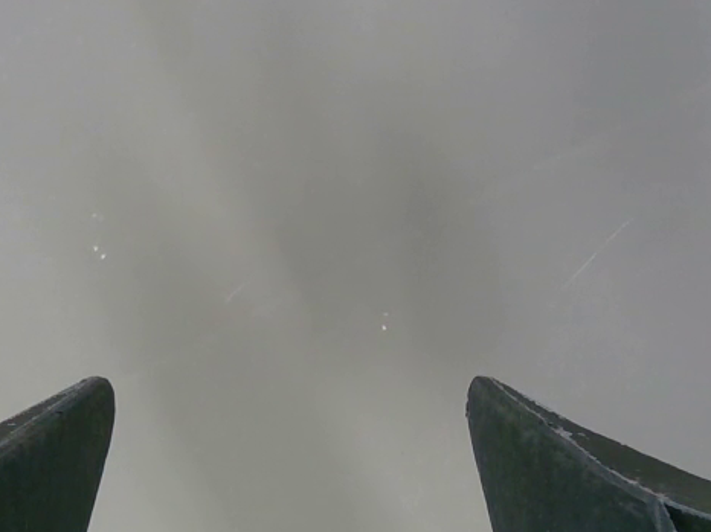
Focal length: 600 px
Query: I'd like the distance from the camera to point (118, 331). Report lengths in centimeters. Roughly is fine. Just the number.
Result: 27
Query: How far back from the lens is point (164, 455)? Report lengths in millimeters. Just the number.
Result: 271
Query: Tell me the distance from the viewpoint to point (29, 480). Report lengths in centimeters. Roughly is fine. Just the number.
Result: 10
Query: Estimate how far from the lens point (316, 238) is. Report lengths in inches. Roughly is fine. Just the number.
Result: 10
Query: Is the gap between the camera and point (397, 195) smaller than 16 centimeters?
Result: Nope
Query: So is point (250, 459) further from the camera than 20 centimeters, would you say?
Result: Yep
